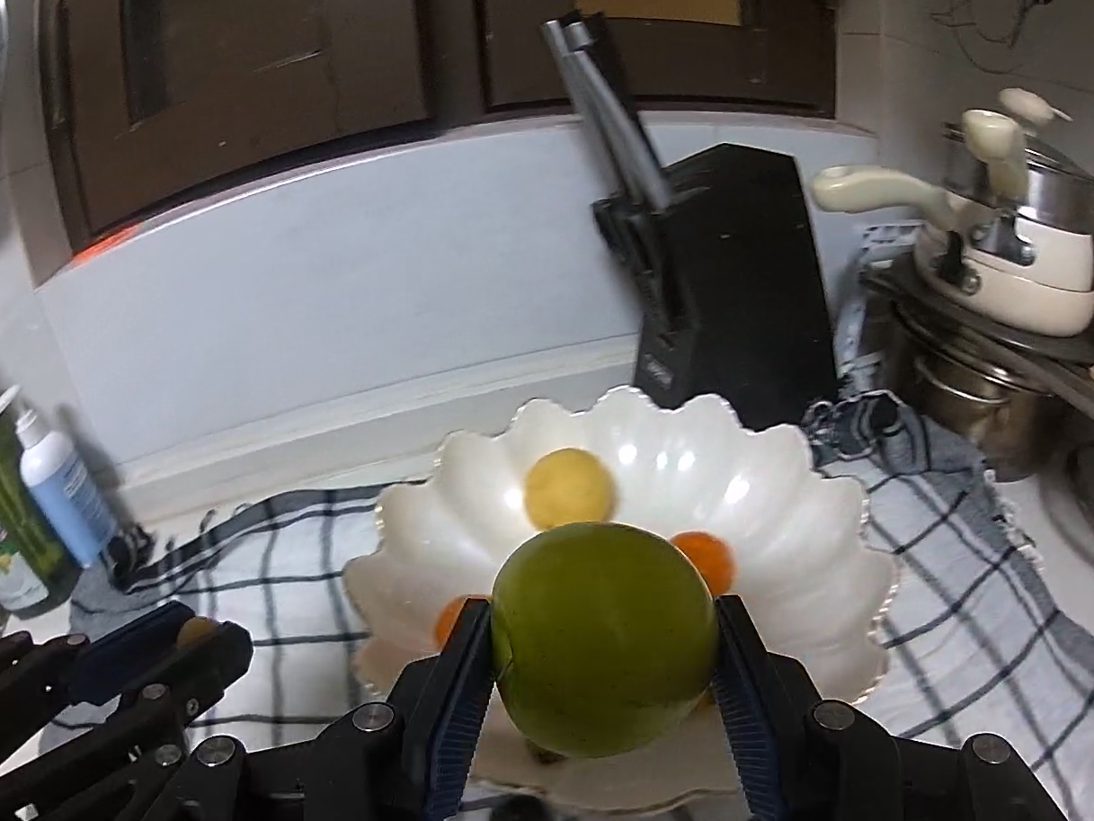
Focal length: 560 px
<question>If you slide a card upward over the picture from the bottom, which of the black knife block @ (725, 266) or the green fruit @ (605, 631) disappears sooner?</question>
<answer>the green fruit</answer>
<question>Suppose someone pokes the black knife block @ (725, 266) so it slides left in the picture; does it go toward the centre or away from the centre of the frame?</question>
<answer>toward the centre</answer>
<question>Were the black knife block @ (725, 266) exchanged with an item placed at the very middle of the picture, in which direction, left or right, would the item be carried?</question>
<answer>right</answer>
